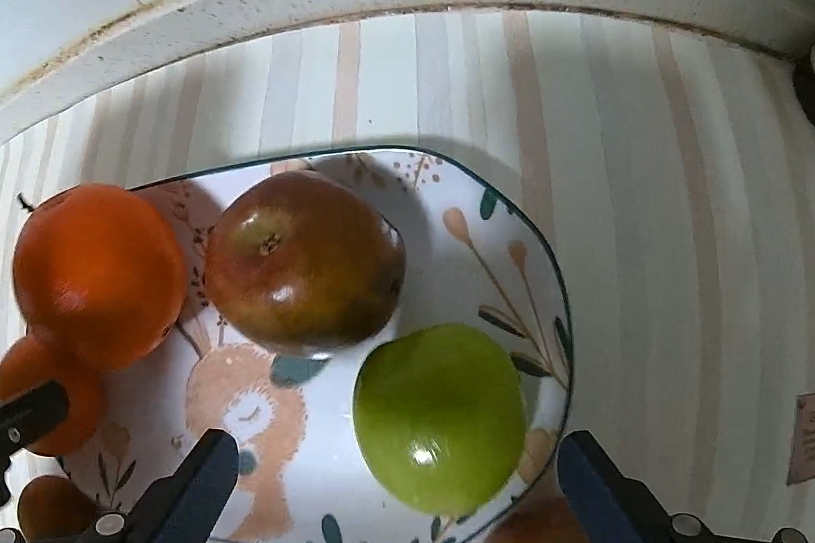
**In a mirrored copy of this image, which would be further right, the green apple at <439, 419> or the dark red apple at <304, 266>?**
the dark red apple

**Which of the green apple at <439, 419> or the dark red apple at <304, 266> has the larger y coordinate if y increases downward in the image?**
the green apple

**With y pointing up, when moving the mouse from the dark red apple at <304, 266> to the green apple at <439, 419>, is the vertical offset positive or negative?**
negative

